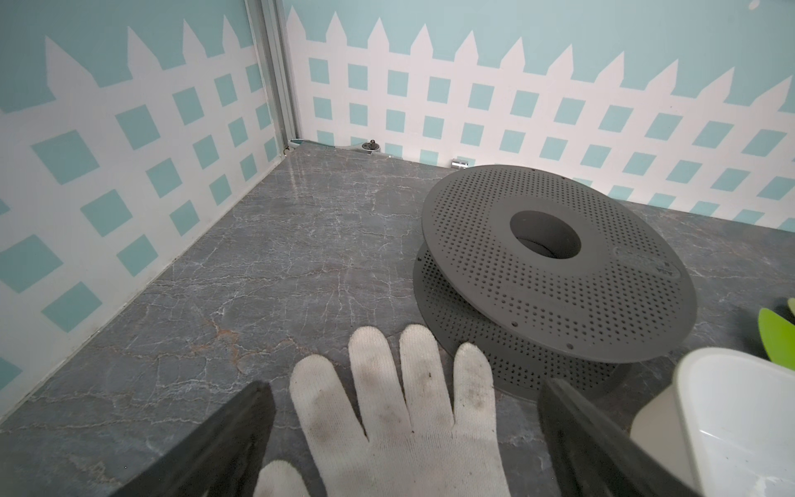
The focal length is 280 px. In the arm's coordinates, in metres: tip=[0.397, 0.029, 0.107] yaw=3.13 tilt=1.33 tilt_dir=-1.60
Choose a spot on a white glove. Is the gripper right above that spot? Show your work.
White glove: at (413, 448)
Where the gripper would land: (389, 469)
Gap right in the picture: about 0.014 m
Gap up in the picture: about 0.009 m
Picture right, in the arm's axes = (cos(yaw), sin(yaw)) = (cos(3.13), sin(3.13)) = (-1.000, 0.012)
Picture up, in the arm's axes = (-sin(yaw), cos(yaw)) = (-0.012, -1.000)
Move = gap right * picture right + gap up * picture up = 0.014 * (-1.000, 0.012) + 0.009 * (-0.012, -1.000) = (-0.014, -0.009) m
Target = tip + move = (0.397, 0.029) + (-0.014, -0.009) = (0.383, 0.020) m
Distance to move = sqrt((-0.014)^2 + (-0.009)^2) = 0.017 m
Lined up (within 0.02 m)? 0.017 < 0.02, so yes
